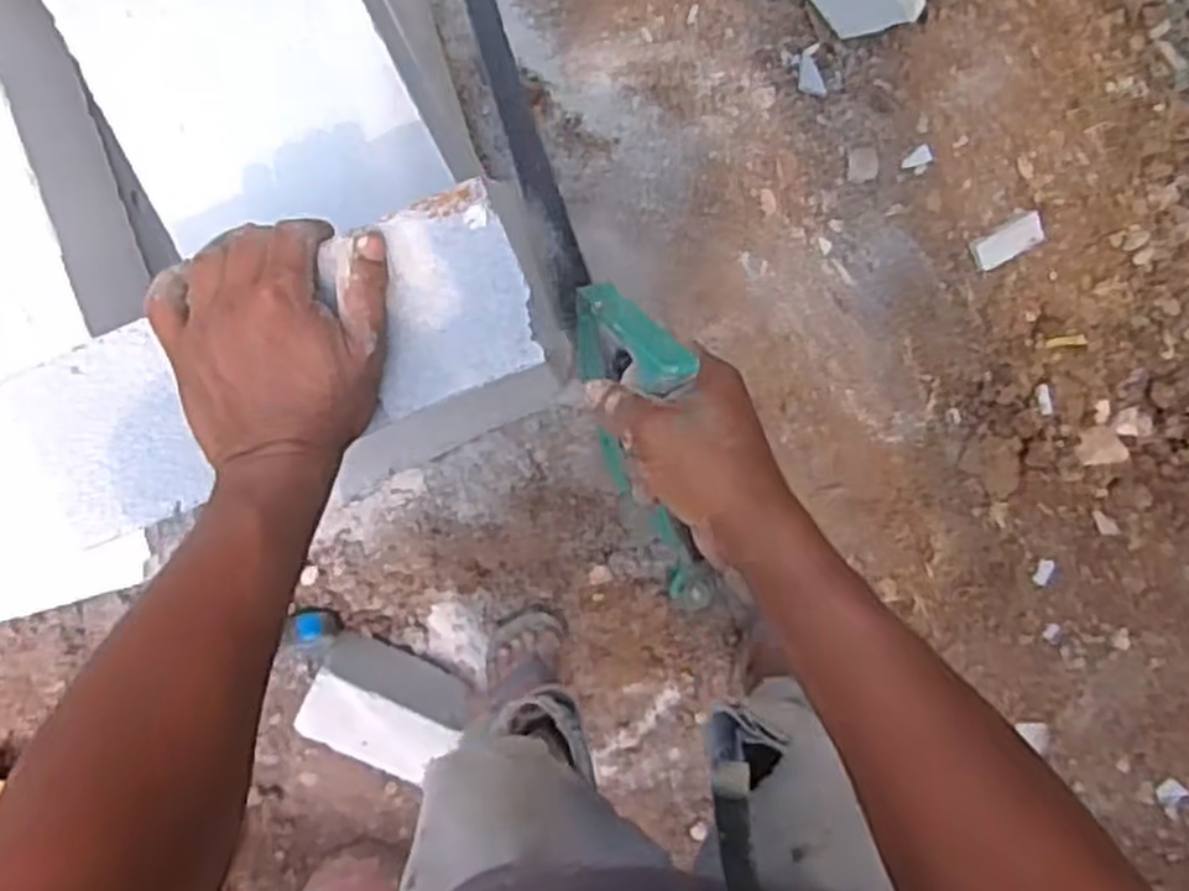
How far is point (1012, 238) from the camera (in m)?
1.28
